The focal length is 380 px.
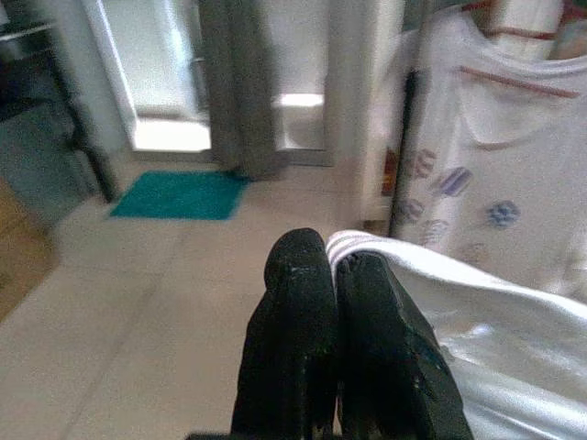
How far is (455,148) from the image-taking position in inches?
21.14

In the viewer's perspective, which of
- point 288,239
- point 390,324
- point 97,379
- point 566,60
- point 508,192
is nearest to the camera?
point 390,324

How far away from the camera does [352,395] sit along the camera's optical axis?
6.5 cm

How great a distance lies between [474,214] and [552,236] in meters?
0.107

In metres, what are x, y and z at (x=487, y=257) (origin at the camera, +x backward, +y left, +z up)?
(-0.580, -0.291, -0.057)

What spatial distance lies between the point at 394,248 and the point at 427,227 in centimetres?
56.8

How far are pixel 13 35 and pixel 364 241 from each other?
1.381m

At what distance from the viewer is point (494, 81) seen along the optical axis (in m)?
0.464

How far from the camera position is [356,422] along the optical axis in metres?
0.065

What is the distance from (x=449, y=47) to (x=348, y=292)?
510 millimetres

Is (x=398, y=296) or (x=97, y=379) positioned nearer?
(x=398, y=296)

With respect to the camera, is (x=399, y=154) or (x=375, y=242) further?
(x=399, y=154)

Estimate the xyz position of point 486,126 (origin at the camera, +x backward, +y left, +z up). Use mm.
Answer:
(-494, -247, 124)

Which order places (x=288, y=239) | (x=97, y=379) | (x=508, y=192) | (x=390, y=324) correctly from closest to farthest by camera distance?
1. (x=390, y=324)
2. (x=288, y=239)
3. (x=508, y=192)
4. (x=97, y=379)

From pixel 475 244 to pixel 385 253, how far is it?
55.7 cm

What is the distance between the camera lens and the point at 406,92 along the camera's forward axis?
0.481m

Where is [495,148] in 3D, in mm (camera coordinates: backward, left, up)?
(-496, -260, 95)

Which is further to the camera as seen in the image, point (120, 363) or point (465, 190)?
point (120, 363)

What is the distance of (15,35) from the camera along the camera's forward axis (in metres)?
1.066

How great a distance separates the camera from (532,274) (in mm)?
530

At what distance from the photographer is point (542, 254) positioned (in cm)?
50.6

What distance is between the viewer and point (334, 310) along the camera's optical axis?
66 millimetres

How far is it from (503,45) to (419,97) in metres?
0.115
